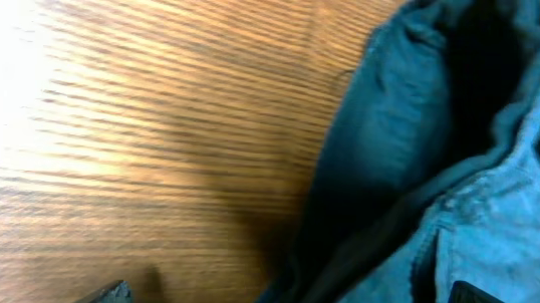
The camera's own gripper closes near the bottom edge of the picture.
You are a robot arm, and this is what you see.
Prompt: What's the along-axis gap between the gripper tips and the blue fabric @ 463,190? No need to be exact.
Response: 3 inches

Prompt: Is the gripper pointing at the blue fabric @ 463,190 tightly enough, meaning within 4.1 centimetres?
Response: no

